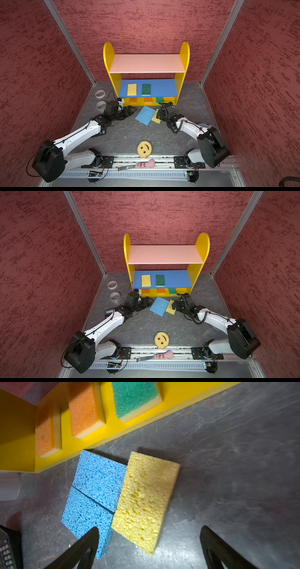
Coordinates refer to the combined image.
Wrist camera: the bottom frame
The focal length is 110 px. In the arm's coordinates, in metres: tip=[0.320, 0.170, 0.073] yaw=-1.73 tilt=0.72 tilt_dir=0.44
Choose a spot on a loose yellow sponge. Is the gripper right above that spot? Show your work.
Loose yellow sponge: pixel (144, 501)
Where the gripper would land: (163, 517)
Offset right in the picture ≈ -0.028 m
Offset up in the picture ≈ 0.018 m
Picture right, in the arm's axes = (cos(yaw), sin(yaw)) = (cos(-1.73), sin(-1.73)) = (-0.159, -0.987)
Picture up, in the arm's axes = (-sin(yaw), cos(yaw)) = (0.987, -0.159)
Move = offset right × picture right + offset up × picture up = -0.028 × (-0.159, -0.987) + 0.018 × (0.987, -0.159) = (0.022, 0.025) m
New position = tip + move = (0.320, 0.170) + (0.022, 0.025) = (0.342, 0.195) m
Length of the move = √(0.022² + 0.025²) = 0.033 m
Lined up (within 0.02 m)? 0.033 ≥ 0.02, so no
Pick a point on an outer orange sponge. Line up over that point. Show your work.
Outer orange sponge: pixel (44, 433)
Where the gripper would land: (163, 517)
Offset right in the picture ≈ -0.272 m
Offset up in the picture ≈ 0.152 m
Picture right, in the arm's axes = (cos(yaw), sin(yaw)) = (cos(-1.73), sin(-1.73)) = (-0.159, -0.987)
Picture up, in the arm's axes = (-sin(yaw), cos(yaw)) = (0.987, -0.159)
Move = offset right × picture right + offset up × picture up = -0.272 × (-0.159, -0.987) + 0.152 × (0.987, -0.159) = (0.193, 0.244) m
New position = tip + move = (0.320, 0.170) + (0.193, 0.244) = (0.513, 0.414) m
Length of the move = √(0.193² + 0.244²) = 0.311 m
Already lined up (within 0.02 m)? 0.311 ≥ 0.02, so no
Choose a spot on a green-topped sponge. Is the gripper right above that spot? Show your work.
Green-topped sponge: pixel (134, 397)
Where the gripper would land: (163, 517)
Offset right in the picture ≈ -0.032 m
Offset up in the picture ≈ 0.155 m
Picture right, in the arm's axes = (cos(yaw), sin(yaw)) = (cos(-1.73), sin(-1.73)) = (-0.159, -0.987)
Picture up, in the arm's axes = (-sin(yaw), cos(yaw)) = (0.987, -0.159)
Move = offset right × picture right + offset up × picture up = -0.032 × (-0.159, -0.987) + 0.155 × (0.987, -0.159) = (0.158, 0.007) m
New position = tip + move = (0.320, 0.170) + (0.158, 0.007) = (0.478, 0.177) m
Length of the move = √(0.158² + 0.007²) = 0.158 m
Lined up (within 0.02 m)? 0.158 ≥ 0.02, so no
